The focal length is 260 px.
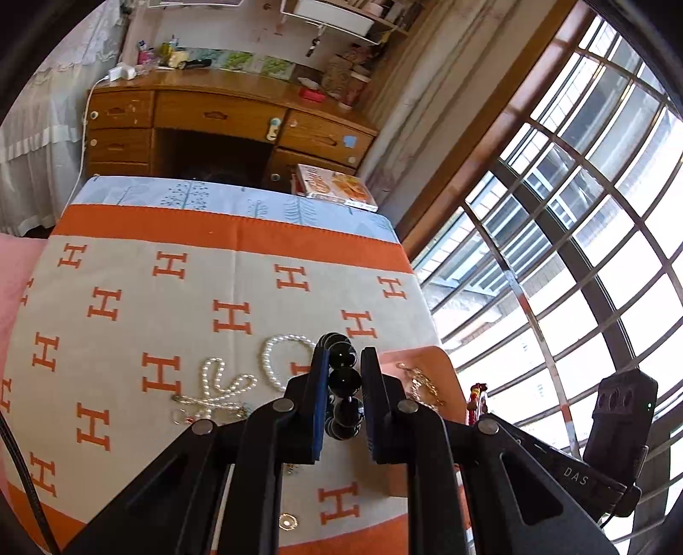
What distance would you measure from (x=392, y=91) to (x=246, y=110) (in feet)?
1.764

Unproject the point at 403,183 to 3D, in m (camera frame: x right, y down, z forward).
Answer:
(0.253, -0.424, 0.963)

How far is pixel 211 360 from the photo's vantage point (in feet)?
0.836

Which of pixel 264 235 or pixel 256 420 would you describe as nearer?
pixel 256 420

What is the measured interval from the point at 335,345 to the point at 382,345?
261mm

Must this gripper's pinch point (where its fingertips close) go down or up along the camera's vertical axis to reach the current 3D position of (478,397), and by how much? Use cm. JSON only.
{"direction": "down", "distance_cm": 4.2}

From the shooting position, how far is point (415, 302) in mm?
449

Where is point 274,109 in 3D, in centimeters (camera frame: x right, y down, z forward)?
(-22.3, -61.3, 72.1)

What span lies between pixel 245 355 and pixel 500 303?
67.6cm

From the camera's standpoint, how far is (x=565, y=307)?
1.501 ft

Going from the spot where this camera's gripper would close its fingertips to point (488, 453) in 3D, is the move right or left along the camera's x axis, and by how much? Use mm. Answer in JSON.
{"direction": "right", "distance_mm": 41}

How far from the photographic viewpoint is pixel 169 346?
0.242 m

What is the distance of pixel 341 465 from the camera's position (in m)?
0.243

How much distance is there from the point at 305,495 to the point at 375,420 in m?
0.222

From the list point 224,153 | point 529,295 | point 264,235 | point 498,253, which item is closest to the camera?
point 264,235

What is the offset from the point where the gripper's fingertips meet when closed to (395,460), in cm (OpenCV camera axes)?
(1.7, 1.6, -6.5)

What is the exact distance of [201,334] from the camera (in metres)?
0.268

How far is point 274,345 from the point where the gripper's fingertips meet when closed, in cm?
18.9

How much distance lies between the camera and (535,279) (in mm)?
552

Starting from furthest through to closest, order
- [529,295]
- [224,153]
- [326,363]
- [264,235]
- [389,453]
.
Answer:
1. [224,153]
2. [529,295]
3. [264,235]
4. [326,363]
5. [389,453]

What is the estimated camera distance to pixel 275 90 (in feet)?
2.563

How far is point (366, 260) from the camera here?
0.461 m

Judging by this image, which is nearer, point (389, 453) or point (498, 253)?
point (389, 453)

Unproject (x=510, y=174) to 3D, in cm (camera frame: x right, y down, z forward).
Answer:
(52.3, -35.3, 62.3)

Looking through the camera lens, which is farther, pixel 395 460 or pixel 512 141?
pixel 512 141

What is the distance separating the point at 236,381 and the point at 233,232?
0.745 feet

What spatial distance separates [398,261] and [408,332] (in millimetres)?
158
